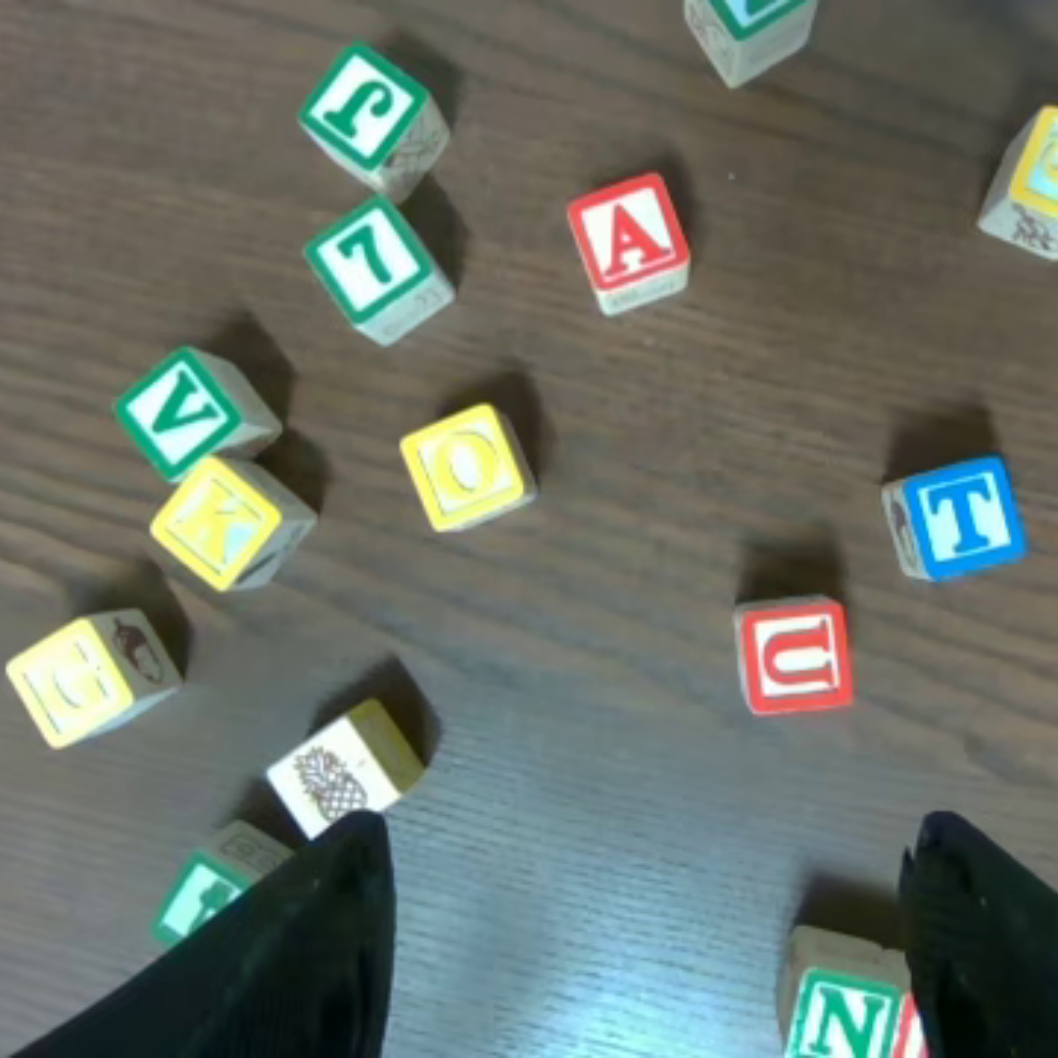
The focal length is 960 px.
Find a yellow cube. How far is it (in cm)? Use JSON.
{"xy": [468, 468], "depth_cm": 28.1}
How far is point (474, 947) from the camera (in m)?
0.311
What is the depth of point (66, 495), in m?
0.314
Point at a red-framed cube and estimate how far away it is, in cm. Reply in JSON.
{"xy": [624, 221], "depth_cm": 27.9}
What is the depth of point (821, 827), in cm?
30.8
